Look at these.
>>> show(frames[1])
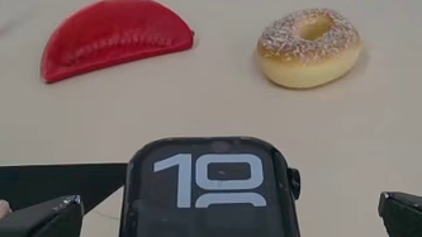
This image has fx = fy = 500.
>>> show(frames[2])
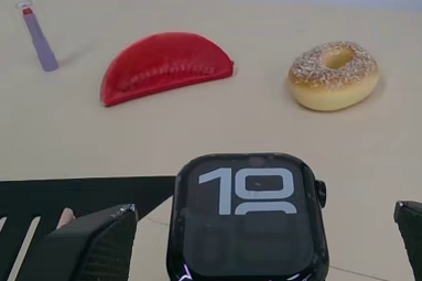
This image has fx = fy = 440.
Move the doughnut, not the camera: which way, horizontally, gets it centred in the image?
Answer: left
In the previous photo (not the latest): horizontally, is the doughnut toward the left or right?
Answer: right
